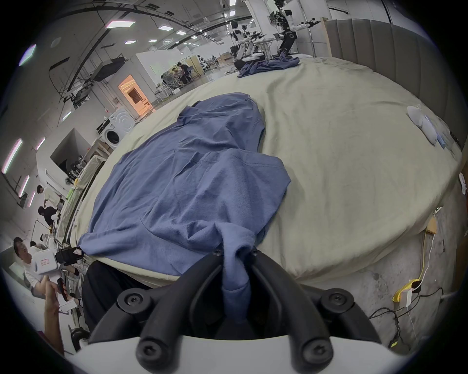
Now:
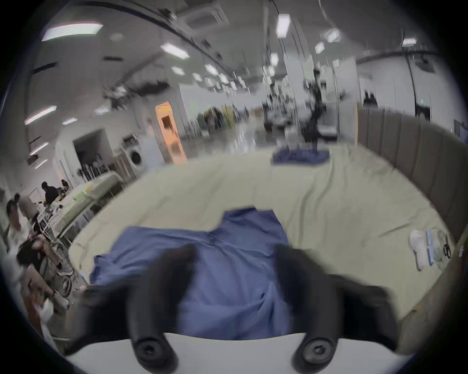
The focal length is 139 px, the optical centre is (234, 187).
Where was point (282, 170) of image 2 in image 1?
[250, 77]
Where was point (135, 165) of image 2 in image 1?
[115, 144]
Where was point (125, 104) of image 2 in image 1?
[86, 95]
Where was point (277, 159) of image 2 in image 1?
[244, 72]
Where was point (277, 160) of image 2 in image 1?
[245, 73]
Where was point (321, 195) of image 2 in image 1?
[292, 81]
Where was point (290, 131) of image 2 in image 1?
hidden
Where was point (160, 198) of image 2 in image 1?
[135, 142]
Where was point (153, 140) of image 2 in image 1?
[123, 113]
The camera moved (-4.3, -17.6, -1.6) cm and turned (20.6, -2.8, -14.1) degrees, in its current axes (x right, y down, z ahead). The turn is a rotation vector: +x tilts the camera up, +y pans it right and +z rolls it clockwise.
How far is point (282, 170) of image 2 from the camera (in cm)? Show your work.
In image 1: (250, 77)
Lens distortion: too large to triangulate
Depth by eye ≈ 64.6 cm
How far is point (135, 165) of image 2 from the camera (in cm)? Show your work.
In image 1: (115, 144)
Lens distortion: too large to triangulate
Depth by eye ≈ 259.0 cm
